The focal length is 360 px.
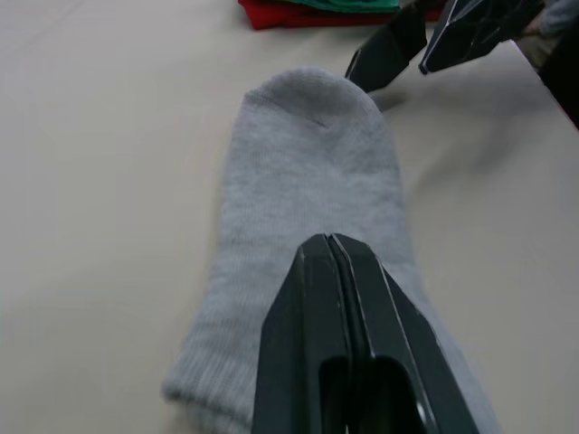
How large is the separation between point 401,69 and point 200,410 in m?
0.22

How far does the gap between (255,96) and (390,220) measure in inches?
3.83

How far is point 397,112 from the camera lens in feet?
0.80

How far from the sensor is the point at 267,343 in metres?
0.06

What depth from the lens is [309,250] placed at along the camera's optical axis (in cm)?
7.8

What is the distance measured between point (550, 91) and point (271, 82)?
0.23 meters

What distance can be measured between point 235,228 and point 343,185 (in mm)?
52

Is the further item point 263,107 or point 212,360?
point 263,107

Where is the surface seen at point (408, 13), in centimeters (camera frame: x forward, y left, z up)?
(20.7, -7.0, 12.0)

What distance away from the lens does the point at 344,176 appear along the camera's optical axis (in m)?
0.16

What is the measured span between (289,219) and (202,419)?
80 millimetres

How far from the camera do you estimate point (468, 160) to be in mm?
211

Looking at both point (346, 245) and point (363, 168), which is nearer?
point (346, 245)

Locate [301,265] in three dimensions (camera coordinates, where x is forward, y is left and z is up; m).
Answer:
(0.073, -0.003, -0.010)

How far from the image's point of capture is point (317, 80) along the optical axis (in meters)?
0.18

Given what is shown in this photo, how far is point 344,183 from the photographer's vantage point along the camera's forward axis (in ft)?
0.53

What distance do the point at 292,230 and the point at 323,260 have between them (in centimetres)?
6.8

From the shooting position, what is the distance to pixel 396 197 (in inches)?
6.14

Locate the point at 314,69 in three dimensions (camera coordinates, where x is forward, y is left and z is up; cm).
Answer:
(18.4, -1.3, 7.7)

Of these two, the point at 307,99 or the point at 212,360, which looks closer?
the point at 212,360

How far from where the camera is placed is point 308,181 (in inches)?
6.44
